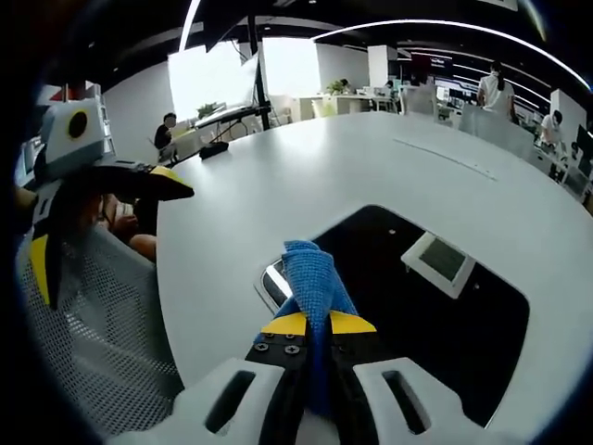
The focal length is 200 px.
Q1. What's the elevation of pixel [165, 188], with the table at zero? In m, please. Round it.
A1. Measured up from the table, pixel [165, 188] is at 0.09 m.

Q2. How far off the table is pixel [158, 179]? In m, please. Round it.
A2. Measured up from the table, pixel [158, 179] is at 0.10 m.

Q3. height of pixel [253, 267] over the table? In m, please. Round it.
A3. Measured up from the table, pixel [253, 267] is at 0.00 m.

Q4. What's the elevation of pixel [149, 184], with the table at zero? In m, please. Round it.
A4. Pixel [149, 184] is 0.10 m above the table.

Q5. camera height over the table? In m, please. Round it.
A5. The lens's height over the table is 0.14 m.

